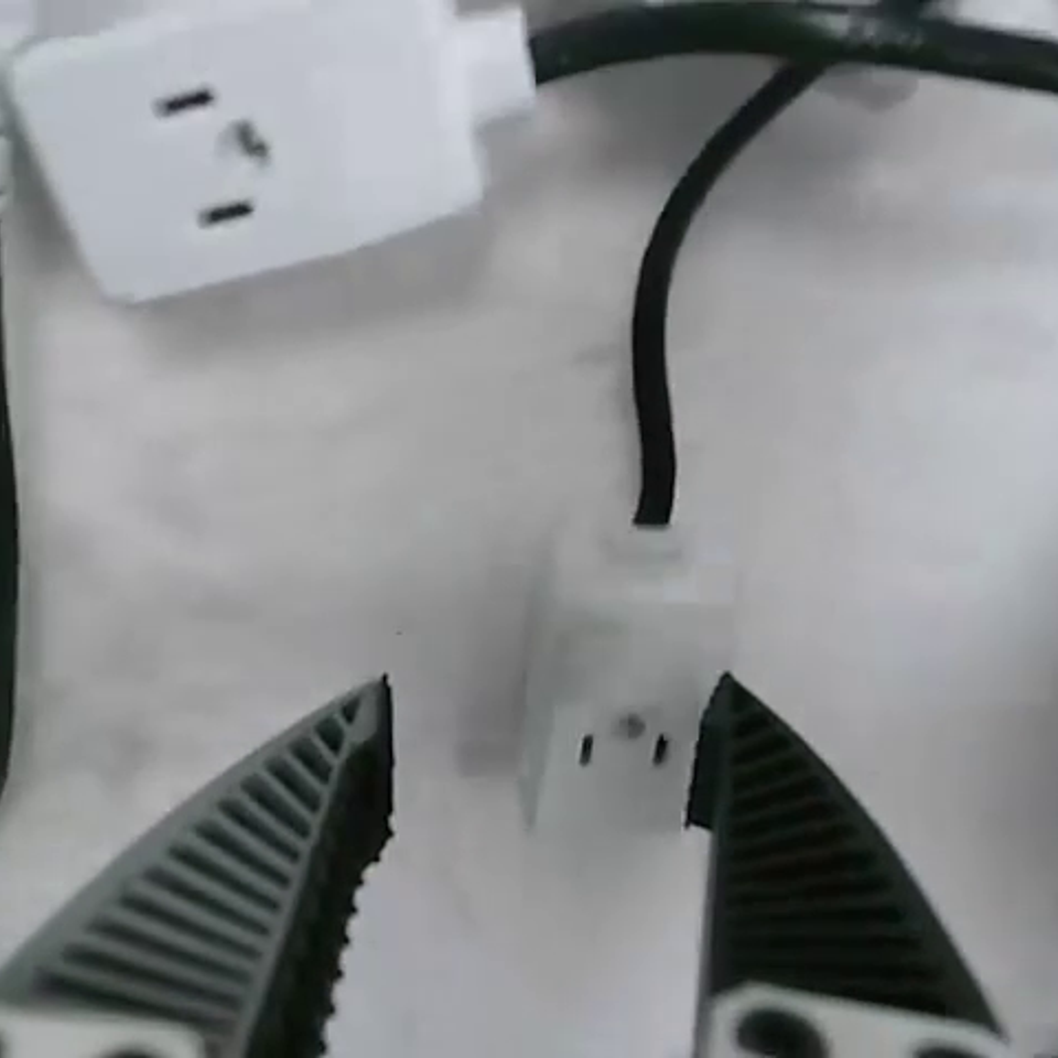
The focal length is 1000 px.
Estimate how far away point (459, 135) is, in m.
0.101
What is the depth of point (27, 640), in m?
0.158
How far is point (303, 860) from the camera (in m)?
0.099
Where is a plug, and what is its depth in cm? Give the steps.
Pixel: (219, 142)
Edge pixels: (47, 182), (529, 65)
Apparent size = √((529 − 47)² + (182 − 65)²) = 496 px
Real size ≈ 5.0 cm
Depth = focal length × real size ÷ apparent size = 1000 × 5.0 ÷ 496 = 10.1 cm
